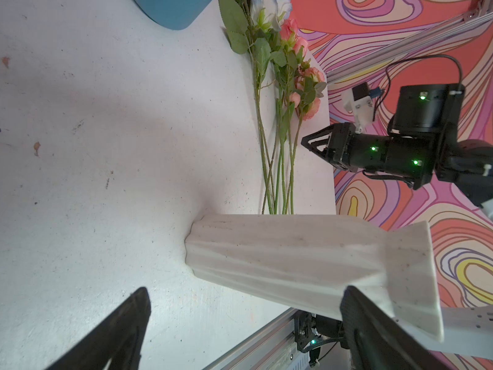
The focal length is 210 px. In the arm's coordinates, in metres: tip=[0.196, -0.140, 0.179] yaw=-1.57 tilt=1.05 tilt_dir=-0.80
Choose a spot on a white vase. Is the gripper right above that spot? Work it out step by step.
White vase: pixel (292, 260)
Where the gripper would land: (108, 259)
Gap right in the image ≈ 0.085 m
Gap up in the image ≈ 0.003 m
Image right, in the arm's axes = (cos(yaw), sin(yaw)) = (cos(-1.57), sin(-1.57)) = (0.001, -1.000)
Image up, in the arm's axes = (-sin(yaw), cos(yaw)) = (1.000, 0.001)
Move = gap right · image right + gap up · image up = 0.085 · (0.001, -1.000) + 0.003 · (1.000, 0.001) = (0.003, -0.085) m
Target = tip + move = (0.196, -0.140) + (0.003, -0.085) = (0.199, -0.225) m
Distance to move = √(0.003² + (-0.085)²) = 0.085 m
Lined up (within 0.02 m)? 0.085 ≥ 0.02, so no
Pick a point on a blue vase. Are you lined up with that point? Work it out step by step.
Blue vase: pixel (173, 14)
Where the gripper would land: (108, 259)
Gap right in the image ≈ 0.032 m
Gap up in the image ≈ 0.265 m
Image right, in the arm's axes = (cos(yaw), sin(yaw)) = (cos(-1.57), sin(-1.57)) = (0.001, -1.000)
Image up, in the arm's axes = (-sin(yaw), cos(yaw)) = (1.000, 0.001)
Move = gap right · image right + gap up · image up = 0.032 · (0.001, -1.000) + 0.265 · (1.000, 0.001) = (0.265, -0.032) m
Target = tip + move = (0.196, -0.140) + (0.265, -0.032) = (0.461, -0.172) m
Distance to move = √(0.265² + (-0.032)²) = 0.267 m
Lined up (within 0.02 m)? 0.267 ≥ 0.02, so no
